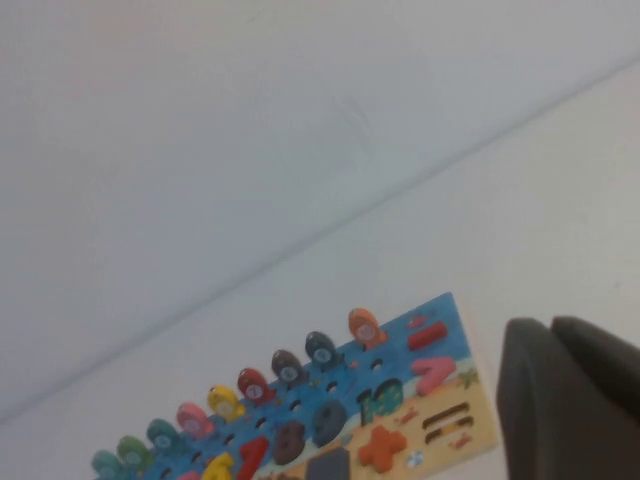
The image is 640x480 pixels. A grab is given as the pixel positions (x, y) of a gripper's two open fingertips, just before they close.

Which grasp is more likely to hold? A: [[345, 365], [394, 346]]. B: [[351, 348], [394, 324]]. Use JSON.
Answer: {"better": "B", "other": "misses"}

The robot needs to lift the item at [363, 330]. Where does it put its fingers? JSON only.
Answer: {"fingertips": [[362, 355], [384, 319]]}

